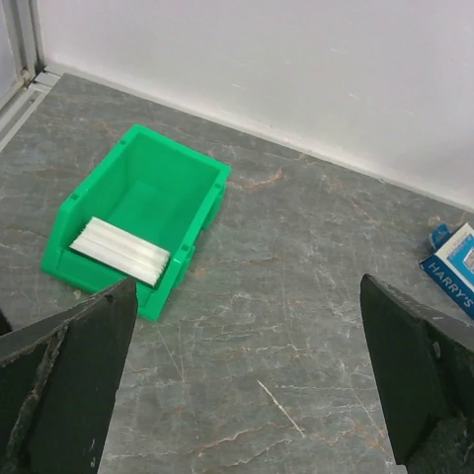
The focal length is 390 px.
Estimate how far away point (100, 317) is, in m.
0.114
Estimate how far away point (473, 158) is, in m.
0.622
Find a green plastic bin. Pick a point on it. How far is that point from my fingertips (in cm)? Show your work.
Where the fingertips would meet: pixel (247, 289), depth ≈ 14.9 cm
Green plastic bin: pixel (155, 188), depth ≈ 48.7 cm
Ahead = object depth - fingertip depth = 48.7 - 14.9 = 33.8 cm
Right of the fingertips ≈ -12.0 cm
Down from the fingertips ≈ -8.3 cm
Total distance = √(ahead² + right² + down²) = √(33.8² + (-12.0)² + (-8.3)²) = 36.8 cm
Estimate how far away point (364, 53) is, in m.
0.519
